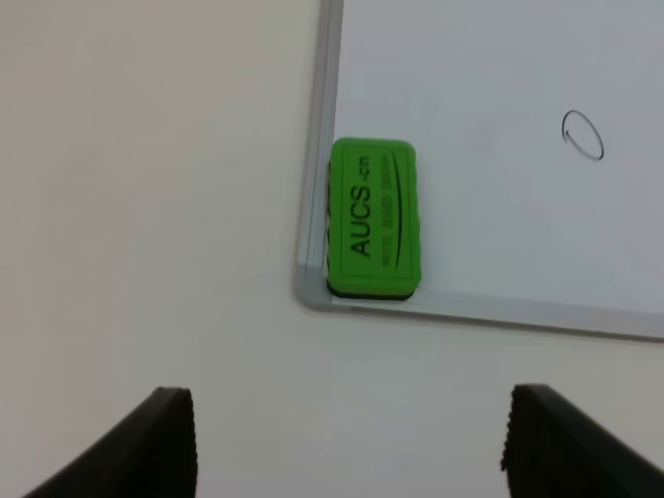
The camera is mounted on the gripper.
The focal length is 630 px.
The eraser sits 40.3 cm from the camera.
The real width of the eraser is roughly 5.9 cm.
